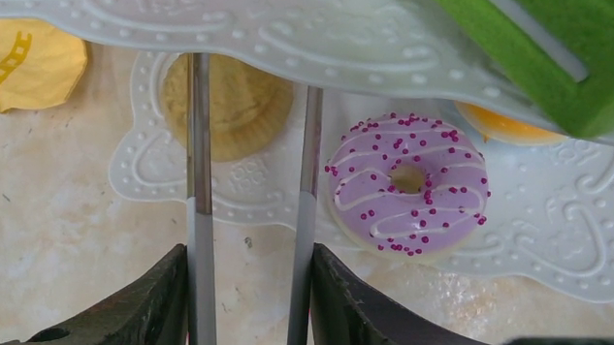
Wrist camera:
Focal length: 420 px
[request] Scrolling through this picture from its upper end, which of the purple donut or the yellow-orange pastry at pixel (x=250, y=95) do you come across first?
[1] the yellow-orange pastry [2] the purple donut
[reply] [1]
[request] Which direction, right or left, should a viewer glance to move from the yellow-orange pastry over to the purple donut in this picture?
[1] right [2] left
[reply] [1]
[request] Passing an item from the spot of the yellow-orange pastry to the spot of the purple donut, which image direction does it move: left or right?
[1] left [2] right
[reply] [2]
